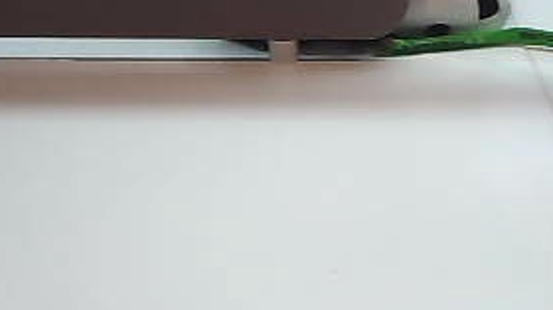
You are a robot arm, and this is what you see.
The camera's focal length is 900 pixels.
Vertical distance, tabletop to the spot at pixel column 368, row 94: 0 millimeters
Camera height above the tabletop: 241 millimeters
